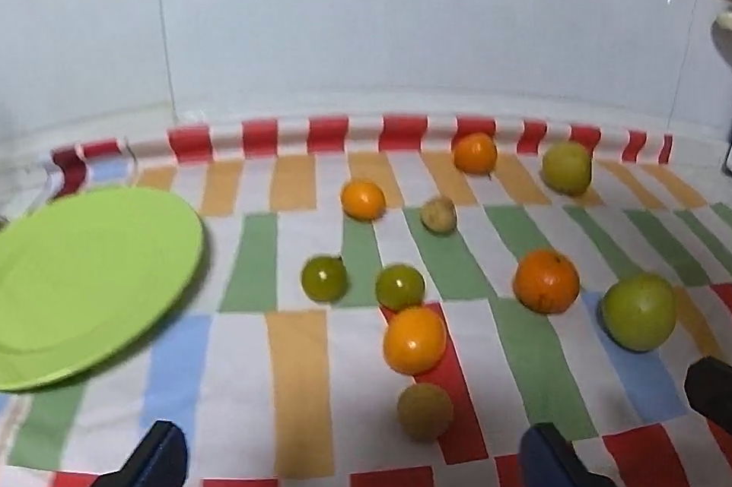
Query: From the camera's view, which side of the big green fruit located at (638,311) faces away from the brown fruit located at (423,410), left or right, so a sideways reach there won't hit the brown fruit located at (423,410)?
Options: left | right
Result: right
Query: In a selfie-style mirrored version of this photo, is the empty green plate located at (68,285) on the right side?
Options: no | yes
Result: yes
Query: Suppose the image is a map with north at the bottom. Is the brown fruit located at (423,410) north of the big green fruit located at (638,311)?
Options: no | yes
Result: yes
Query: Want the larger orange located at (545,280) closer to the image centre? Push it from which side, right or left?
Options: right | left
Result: right
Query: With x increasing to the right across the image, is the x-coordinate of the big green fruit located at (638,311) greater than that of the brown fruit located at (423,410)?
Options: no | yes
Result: yes
